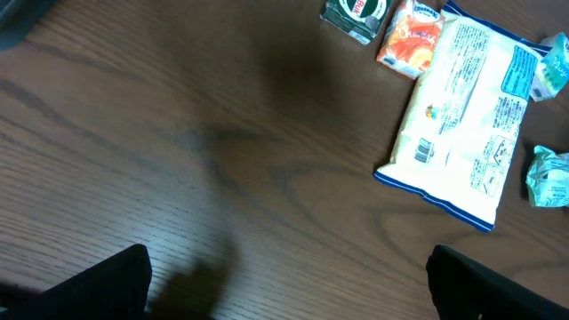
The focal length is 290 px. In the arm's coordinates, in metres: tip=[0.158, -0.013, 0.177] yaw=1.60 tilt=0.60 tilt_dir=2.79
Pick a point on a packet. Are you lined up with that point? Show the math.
Packet: at (413, 30)
Spot straight below the gripper: (236, 213)
Error right in the image ≈ 0.176 m
Error up in the image ≈ 0.191 m
Image right, in the arm's axes = (cos(yaw), sin(yaw)) = (cos(1.60), sin(1.60)) = (-0.029, 1.000)
Image up, in the arm's axes = (-sin(yaw), cos(yaw)) = (-1.000, -0.029)
Move = error right × image right + error up × image up = 0.176 × (-0.029, 1.000) + 0.191 × (-1.000, -0.029) = (-0.196, 0.170) m
Goal = tip + move = (0.158, -0.013) + (-0.196, 0.170) = (-0.038, 0.157) m
Length of the move = √((-0.196)² + 0.170²) = 0.259 m
Lined up (within 0.02 m)? 0.259 ≥ 0.02, so no
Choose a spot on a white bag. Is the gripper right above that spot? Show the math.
White bag: at (447, 165)
Spot straight below the gripper: (236, 213)
Error right in the image ≈ 0.209 m
Error up in the image ≈ 0.049 m
Image right, in the arm's axes = (cos(yaw), sin(yaw)) = (cos(1.60), sin(1.60)) = (-0.029, 1.000)
Image up, in the arm's axes = (-sin(yaw), cos(yaw)) = (-1.000, -0.029)
Move = error right × image right + error up × image up = 0.209 × (-0.029, 1.000) + 0.049 × (-1.000, -0.029) = (-0.055, 0.208) m
Goal = tip + move = (0.158, -0.013) + (-0.055, 0.208) = (0.103, 0.195) m
Length of the move = √((-0.055)² + 0.208²) = 0.215 m
Lined up (within 0.02 m)? 0.215 ≥ 0.02, so no
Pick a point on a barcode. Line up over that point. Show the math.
Barcode: at (425, 146)
Spot straight below the gripper: (236, 213)
Error right in the image ≈ 0.187 m
Error up in the image ≈ 0.070 m
Image right, in the arm's axes = (cos(yaw), sin(yaw)) = (cos(1.60), sin(1.60)) = (-0.029, 1.000)
Image up, in the arm's axes = (-sin(yaw), cos(yaw)) = (-1.000, -0.029)
Move = error right × image right + error up × image up = 0.187 × (-0.029, 1.000) + 0.070 × (-1.000, -0.029) = (-0.075, 0.185) m
Goal = tip + move = (0.158, -0.013) + (-0.075, 0.185) = (0.083, 0.172) m
Length of the move = √((-0.075)² + 0.185²) = 0.200 m
Already lined up (within 0.02 m)? 0.200 ≥ 0.02, so no
